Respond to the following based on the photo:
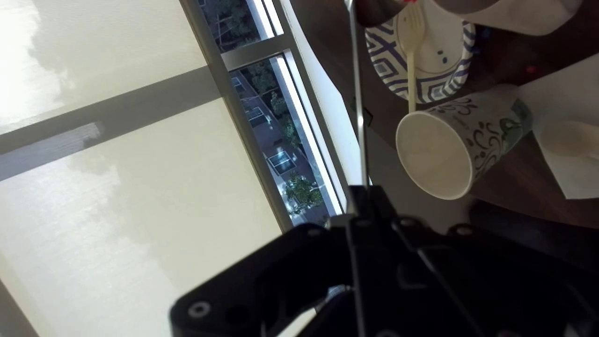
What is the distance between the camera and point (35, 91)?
2.306 feet

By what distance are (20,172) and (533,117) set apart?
88.0 centimetres

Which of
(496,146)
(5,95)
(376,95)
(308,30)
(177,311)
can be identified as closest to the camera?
(177,311)

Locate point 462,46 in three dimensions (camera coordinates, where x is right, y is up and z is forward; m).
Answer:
(0.169, 0.130, 0.361)

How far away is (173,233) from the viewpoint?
0.841 metres

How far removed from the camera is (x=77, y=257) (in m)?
0.755

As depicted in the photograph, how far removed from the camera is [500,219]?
472 millimetres

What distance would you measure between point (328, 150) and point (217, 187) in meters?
0.385

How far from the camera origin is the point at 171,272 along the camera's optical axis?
847mm

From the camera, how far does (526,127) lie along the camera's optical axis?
0.323m

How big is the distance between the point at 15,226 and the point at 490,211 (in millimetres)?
883

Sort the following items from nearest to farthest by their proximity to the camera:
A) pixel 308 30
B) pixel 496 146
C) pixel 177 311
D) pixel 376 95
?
pixel 177 311 → pixel 496 146 → pixel 376 95 → pixel 308 30

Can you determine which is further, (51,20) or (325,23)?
(51,20)

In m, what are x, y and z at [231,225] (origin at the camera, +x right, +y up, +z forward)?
(-0.186, -0.147, 0.906)

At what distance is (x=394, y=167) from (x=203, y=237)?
1.651ft

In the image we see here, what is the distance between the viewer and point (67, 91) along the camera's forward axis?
725 millimetres

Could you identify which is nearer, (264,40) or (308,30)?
(308,30)

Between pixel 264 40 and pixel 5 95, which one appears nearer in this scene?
pixel 5 95

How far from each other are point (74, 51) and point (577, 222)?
0.900 m

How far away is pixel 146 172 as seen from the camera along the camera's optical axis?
2.639ft

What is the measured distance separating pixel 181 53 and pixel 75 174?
362mm

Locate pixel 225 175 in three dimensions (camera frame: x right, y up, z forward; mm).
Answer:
(-198, -14, 889)

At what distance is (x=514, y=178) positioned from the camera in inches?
14.95
